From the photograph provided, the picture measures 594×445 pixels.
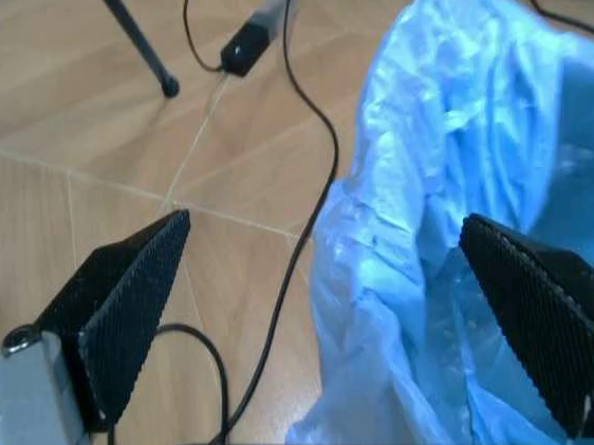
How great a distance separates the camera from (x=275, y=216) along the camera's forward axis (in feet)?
1.598

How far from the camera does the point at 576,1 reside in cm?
64.9

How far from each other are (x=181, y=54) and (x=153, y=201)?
0.963 feet

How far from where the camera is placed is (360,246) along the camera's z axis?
188 mm

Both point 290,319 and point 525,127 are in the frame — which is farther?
point 290,319

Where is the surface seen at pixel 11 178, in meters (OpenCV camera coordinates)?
(-0.488, -0.057, 0.579)

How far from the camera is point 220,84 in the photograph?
2.103 ft

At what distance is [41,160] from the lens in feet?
1.943

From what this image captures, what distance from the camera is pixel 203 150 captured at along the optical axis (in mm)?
564

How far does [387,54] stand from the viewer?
213 mm

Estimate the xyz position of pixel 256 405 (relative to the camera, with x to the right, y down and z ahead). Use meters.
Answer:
(-0.046, 0.157, 0.390)

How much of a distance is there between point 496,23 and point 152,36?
71.4 cm

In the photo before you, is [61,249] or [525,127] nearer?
[525,127]

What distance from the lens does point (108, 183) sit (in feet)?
1.808

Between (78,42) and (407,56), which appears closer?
(407,56)

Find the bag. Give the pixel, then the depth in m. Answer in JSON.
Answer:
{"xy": [459, 155], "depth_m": 0.238}

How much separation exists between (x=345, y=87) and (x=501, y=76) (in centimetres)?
39.5

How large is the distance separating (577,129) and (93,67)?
0.809m
